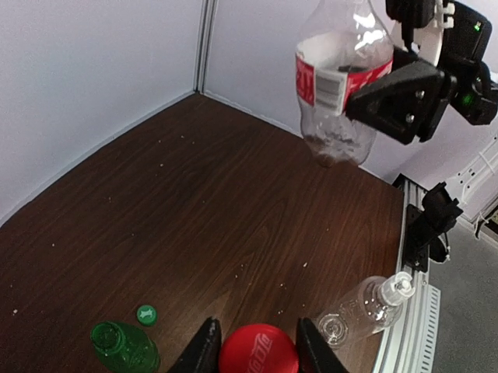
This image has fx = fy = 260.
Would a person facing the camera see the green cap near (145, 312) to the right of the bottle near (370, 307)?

yes

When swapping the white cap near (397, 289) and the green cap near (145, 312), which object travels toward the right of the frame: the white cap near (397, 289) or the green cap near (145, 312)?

the green cap

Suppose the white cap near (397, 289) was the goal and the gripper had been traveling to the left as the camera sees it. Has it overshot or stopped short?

overshot

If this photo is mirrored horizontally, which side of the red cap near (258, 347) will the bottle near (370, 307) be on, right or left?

left

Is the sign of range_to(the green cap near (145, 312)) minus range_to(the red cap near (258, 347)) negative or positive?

positive

